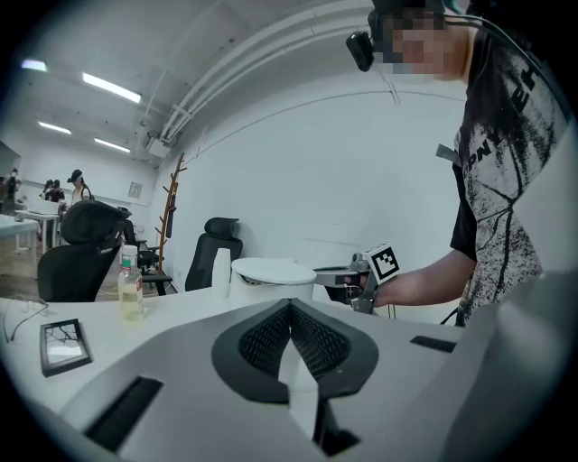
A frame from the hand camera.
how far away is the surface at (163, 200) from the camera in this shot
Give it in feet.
8.4 feet
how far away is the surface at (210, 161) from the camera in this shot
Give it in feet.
4.9 feet
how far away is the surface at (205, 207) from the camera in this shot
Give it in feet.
4.5 feet
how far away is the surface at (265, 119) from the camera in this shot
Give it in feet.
3.6 feet
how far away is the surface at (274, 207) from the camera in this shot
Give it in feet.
3.0 feet
